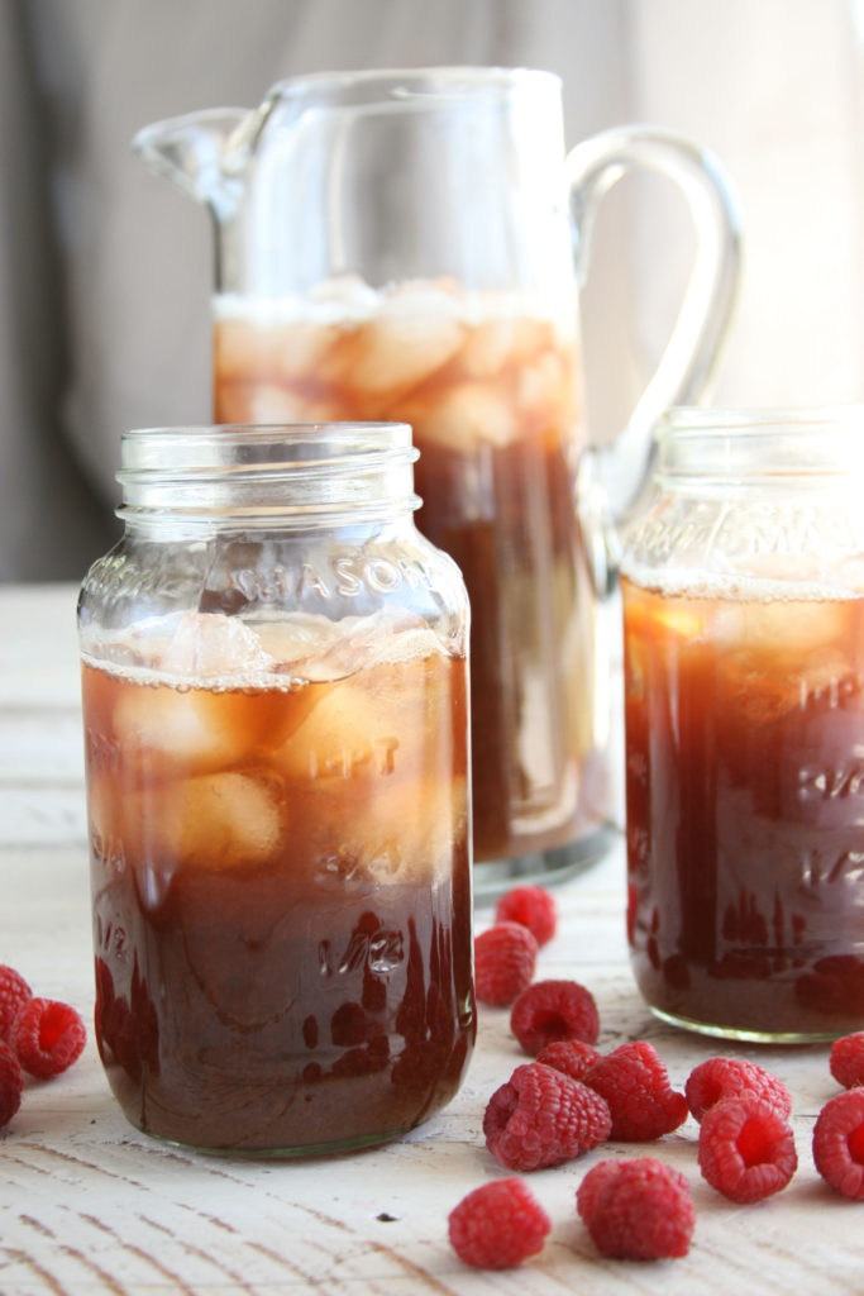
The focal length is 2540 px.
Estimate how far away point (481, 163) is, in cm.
74.2
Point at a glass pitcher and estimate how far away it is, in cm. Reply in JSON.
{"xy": [473, 366], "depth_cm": 74.3}
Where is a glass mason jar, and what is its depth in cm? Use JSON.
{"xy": [276, 792], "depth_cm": 58.2}
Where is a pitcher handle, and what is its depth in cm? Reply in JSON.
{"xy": [696, 301], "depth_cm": 80.5}
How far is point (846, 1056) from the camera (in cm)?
61.7
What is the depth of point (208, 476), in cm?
58.7
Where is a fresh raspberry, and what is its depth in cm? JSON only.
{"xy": [543, 1119], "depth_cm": 58.5}
